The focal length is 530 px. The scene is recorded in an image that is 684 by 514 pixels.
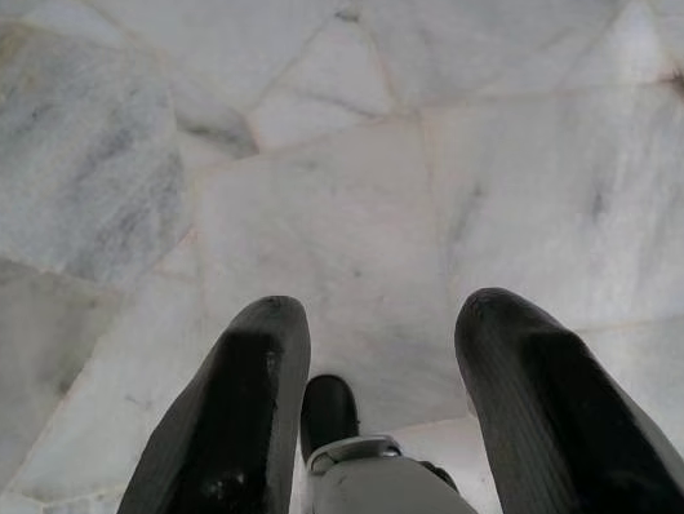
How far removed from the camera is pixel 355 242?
68.8cm

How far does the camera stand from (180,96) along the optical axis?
724mm

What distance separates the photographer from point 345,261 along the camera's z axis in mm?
683

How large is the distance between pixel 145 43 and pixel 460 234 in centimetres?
50.5

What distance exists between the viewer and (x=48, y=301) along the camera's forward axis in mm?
677

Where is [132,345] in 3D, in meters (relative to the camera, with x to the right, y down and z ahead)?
(-0.266, 0.112, 0.666)

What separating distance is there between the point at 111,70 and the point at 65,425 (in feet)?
1.554

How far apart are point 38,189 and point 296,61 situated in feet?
1.265

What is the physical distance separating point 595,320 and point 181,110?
61.3cm

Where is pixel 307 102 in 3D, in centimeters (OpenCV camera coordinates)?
(-4.6, -20.8, 72.1)

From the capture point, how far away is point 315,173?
704mm

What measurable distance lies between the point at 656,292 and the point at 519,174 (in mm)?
233

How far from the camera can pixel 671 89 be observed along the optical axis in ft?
2.377

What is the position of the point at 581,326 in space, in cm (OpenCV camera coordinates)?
(30.8, 8.9, 67.3)

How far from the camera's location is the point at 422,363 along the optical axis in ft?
2.166

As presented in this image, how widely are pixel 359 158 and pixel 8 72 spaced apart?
0.499 m

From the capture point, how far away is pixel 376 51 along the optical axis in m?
0.734

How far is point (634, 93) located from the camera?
2.372 ft
